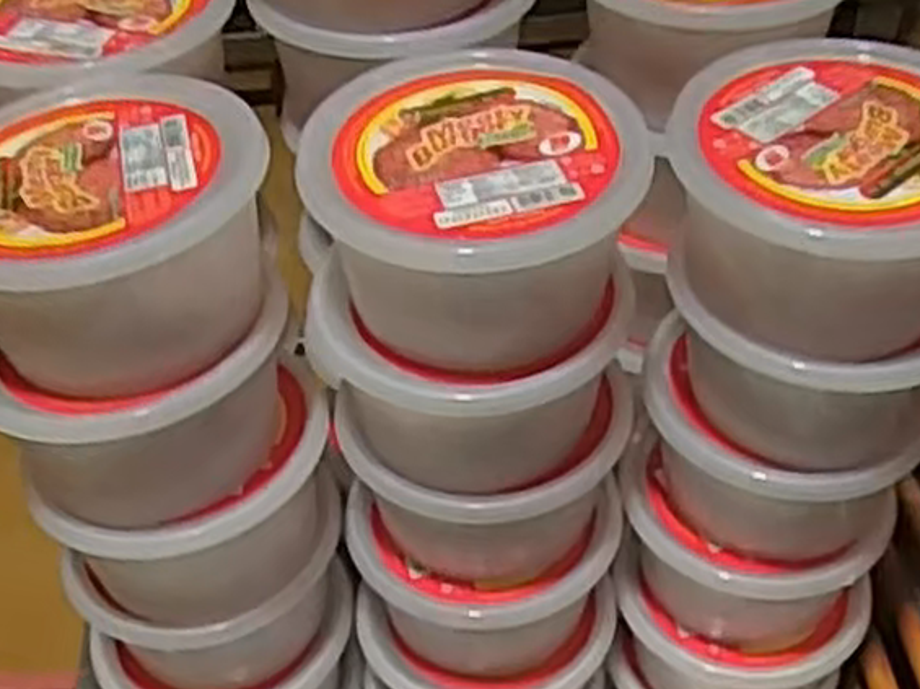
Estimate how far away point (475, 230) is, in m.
0.410
